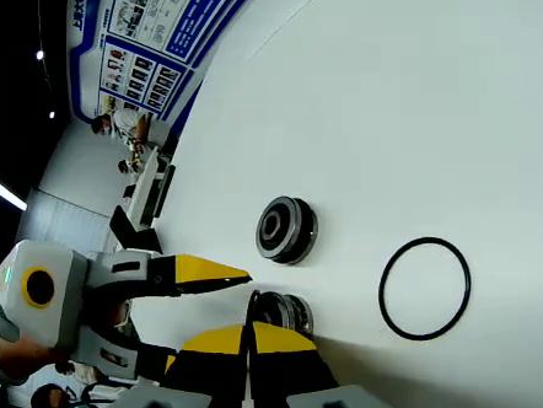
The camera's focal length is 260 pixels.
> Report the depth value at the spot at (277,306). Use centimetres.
13 cm.
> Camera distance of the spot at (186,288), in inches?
6 in.
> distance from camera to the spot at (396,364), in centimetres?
9 cm.
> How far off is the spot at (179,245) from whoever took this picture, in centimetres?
39 cm.
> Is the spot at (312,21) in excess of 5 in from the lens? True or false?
True.
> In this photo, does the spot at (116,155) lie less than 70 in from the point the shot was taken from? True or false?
False.
